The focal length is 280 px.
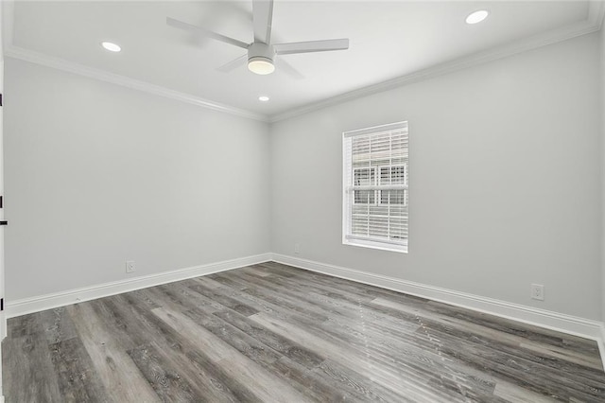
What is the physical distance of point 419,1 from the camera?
211 cm

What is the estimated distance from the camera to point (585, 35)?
2352 mm

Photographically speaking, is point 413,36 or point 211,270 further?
point 211,270

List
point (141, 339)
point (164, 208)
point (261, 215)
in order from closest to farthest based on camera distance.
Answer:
point (141, 339)
point (164, 208)
point (261, 215)

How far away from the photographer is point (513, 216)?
267 centimetres

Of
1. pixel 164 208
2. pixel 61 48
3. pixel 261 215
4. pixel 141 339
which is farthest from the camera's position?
pixel 261 215

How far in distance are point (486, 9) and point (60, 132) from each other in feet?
13.8

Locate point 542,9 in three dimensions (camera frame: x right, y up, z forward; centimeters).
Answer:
(188, 151, 219)

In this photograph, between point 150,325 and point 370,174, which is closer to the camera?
point 150,325

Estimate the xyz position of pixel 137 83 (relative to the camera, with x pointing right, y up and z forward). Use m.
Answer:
(-2.09, 1.49, 3.52)

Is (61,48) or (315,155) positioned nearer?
(61,48)

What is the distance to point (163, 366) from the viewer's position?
1928 mm

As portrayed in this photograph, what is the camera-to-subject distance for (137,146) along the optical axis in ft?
11.7

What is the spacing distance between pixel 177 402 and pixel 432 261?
9.13 feet

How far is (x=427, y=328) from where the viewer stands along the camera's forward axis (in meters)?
2.48

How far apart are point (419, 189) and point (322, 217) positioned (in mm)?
1543

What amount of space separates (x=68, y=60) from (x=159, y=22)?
1.42 meters

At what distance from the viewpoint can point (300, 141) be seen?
4680 millimetres

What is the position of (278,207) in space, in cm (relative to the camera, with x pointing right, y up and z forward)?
(-44, -11, 506)

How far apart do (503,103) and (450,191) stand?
0.98 meters

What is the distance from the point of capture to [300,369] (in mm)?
1901

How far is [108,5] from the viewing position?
214 centimetres

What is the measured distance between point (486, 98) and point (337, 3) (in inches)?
71.2
